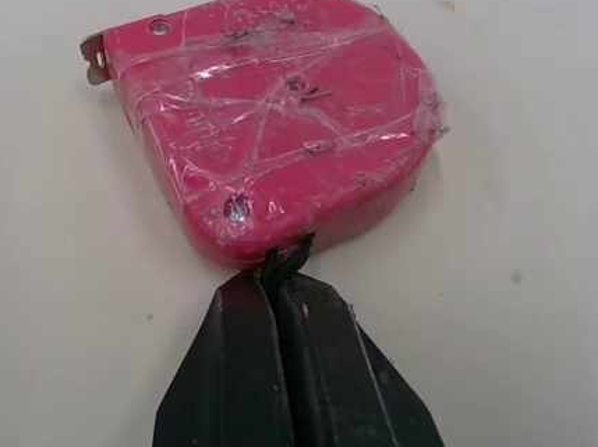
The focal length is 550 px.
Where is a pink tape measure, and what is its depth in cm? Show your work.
Position in the image: (283, 113)
Opposite edges: (147, 157), (431, 75)
Apparent size = sqrt((431 - 147)^2 + (157 - 75)^2) = 296 px
Physical size: about 5.6 cm
Depth = focal length * physical size / apparent size = 550 * 5.6 / 296 = 10.4 cm
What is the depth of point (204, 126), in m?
0.098
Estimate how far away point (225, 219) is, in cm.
9.0
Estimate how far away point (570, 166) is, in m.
0.109
